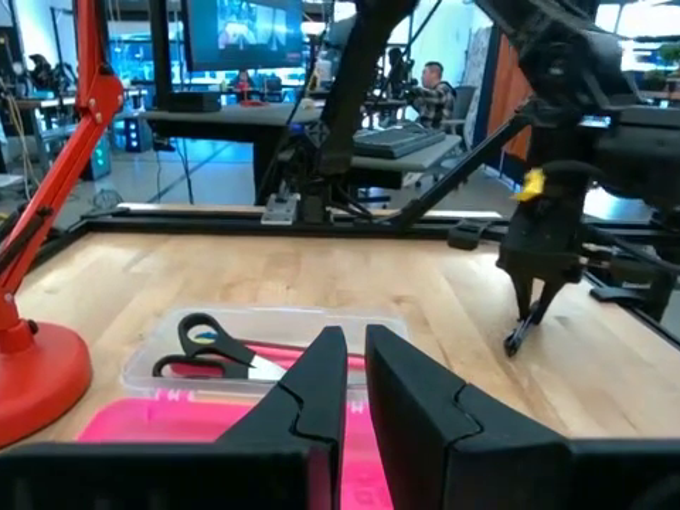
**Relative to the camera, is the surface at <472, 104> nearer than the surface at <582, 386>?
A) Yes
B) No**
B

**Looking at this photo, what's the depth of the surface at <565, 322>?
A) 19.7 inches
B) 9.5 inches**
A

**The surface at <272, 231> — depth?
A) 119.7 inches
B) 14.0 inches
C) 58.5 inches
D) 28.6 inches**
D

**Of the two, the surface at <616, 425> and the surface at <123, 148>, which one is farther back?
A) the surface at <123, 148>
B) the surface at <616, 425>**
A

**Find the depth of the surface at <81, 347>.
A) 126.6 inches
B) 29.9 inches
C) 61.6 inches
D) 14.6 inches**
D

